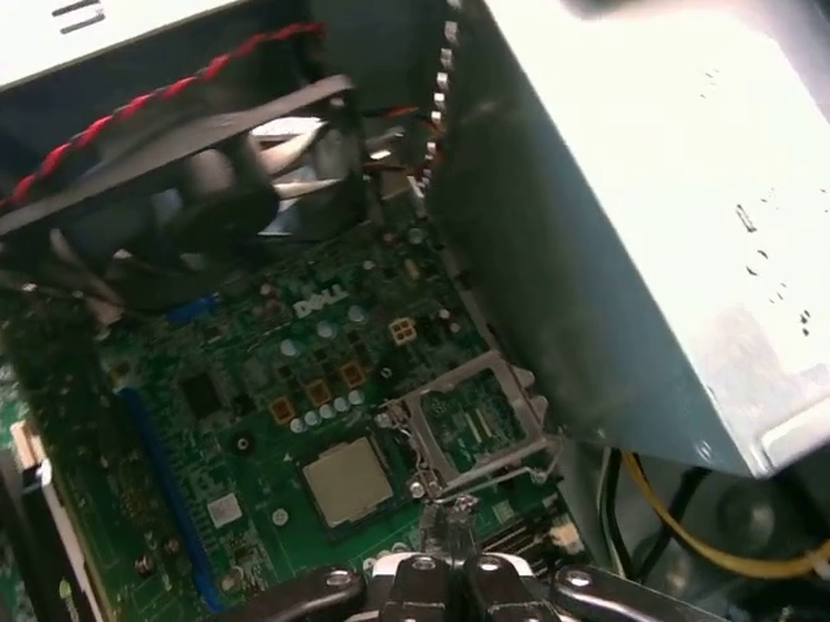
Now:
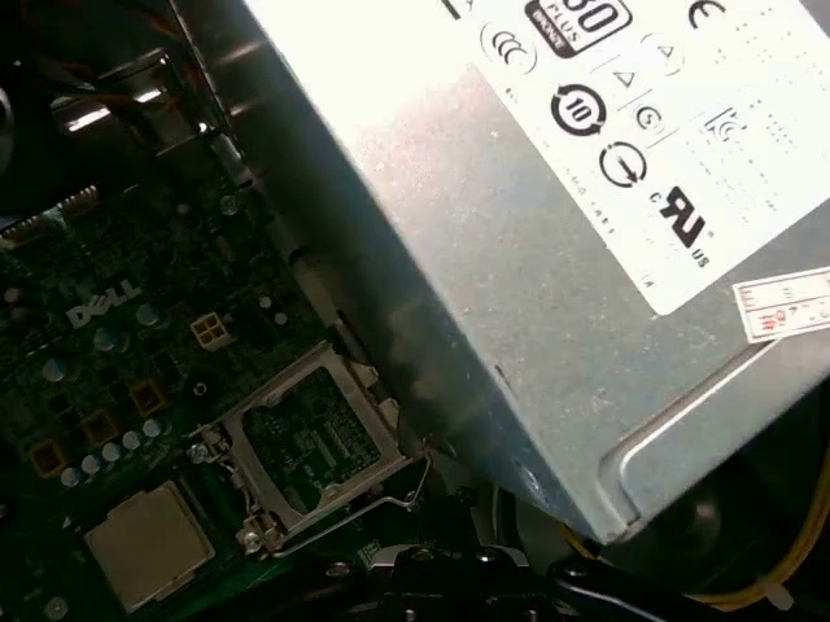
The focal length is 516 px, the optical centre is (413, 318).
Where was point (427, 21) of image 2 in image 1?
[684, 210]
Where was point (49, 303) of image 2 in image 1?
[282, 296]
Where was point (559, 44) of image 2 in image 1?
[750, 227]
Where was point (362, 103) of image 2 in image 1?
[651, 251]
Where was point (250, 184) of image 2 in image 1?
[427, 220]
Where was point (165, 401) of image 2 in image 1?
[365, 378]
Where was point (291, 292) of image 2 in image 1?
[458, 307]
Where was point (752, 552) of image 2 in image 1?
[798, 552]
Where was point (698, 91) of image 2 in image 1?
[821, 256]
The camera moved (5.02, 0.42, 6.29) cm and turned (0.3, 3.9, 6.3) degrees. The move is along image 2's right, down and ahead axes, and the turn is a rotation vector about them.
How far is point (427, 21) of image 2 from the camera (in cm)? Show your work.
In image 1: (684, 210)
Lens distortion: small
Without the rotation = (684, 210) rotated by (-0.3, -3.9, -6.3) degrees = (628, 190)
Disparity in x = 628 − 427 = 201 px
Pixels from centre = 628 − 413 = 215 px
Depth = (focal length × move right − pixels from centre × move ahead) ÷ disparity = (516 × 5.02 − 215 × 6.29) ÷ 201 = (2590.32 − 1352.35) ÷ 201 = 1237.97 ÷ 201 = 6.2 cm
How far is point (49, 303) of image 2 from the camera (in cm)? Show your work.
In image 1: (282, 296)
Lens distortion: small
Without the rotation = (282, 296) rotated by (-0.3, -3.9, -6.3) degrees = (242, 315)
Disparity in x = 242 − 49 = 193 px
Pixels from centre = 242 − 413 = -171 px
Depth = (focal length × move right − pixels from centre × move ahead) ÷ disparity = (516 × 5.02 − (-171) × 6.29) ÷ 193 = (2590.32 − (-1075.59)) ÷ 193 = 3665.91 ÷ 193 = 19.0 cm
